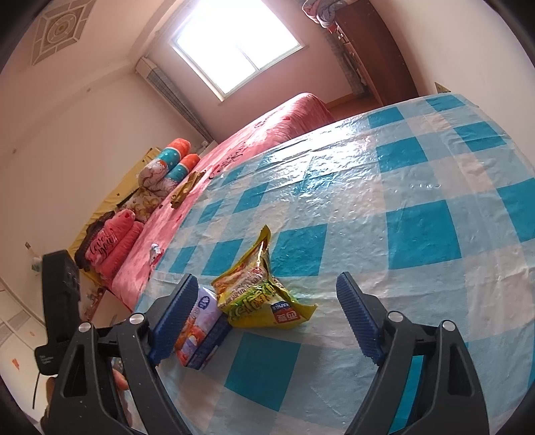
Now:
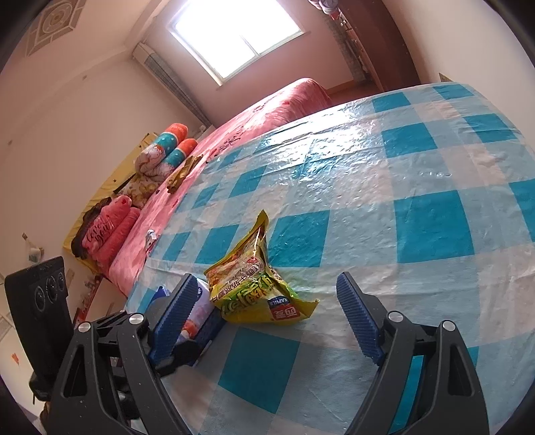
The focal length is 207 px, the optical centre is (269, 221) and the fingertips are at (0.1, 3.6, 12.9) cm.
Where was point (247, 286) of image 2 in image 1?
[252, 293]
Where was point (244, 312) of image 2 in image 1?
[250, 317]
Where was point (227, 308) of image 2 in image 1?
[234, 313]
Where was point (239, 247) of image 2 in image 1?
[244, 259]
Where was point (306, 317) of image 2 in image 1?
[306, 320]
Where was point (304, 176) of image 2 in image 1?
[304, 192]
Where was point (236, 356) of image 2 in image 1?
[241, 359]
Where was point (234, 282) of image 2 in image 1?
[240, 290]
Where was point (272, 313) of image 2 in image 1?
[275, 317]
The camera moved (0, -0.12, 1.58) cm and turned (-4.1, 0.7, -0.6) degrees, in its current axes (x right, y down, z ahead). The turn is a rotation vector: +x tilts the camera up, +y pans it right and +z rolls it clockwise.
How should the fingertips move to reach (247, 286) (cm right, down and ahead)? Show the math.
Match in image 1: (252, 293)
Lens distortion: small
With the camera's turn undone = (252, 293) rotated by (4.1, -0.7, 0.6) degrees = (249, 277)
Disparity in y = 277 - 286 = -9 px, too small to triangulate
Estimated depth ≈ 12.9 cm
Right of the camera ≈ -1.4 cm
Down from the camera ≈ 4.2 cm
From the fingertips = (right, down, depth) - fingertips = (-1.4, 4.2, 12.9) - (0.1, 3.6, 12.9) = (-1.5, 0.6, 0.0) cm
If I closed now, would that point be between the fingertips? yes
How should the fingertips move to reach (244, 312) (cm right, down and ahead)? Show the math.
Match in image 1: (250, 317)
Lens distortion: too large to triangulate
Estimated depth ≈ 12.8 cm
Right of the camera ≈ -1.6 cm
Down from the camera ≈ 6.0 cm
From the fingertips = (right, down, depth) - fingertips = (-1.6, 6.0, 12.8) - (0.1, 3.6, 12.9) = (-1.7, 2.4, -0.1) cm
If I closed now, would that point be between the fingertips? no
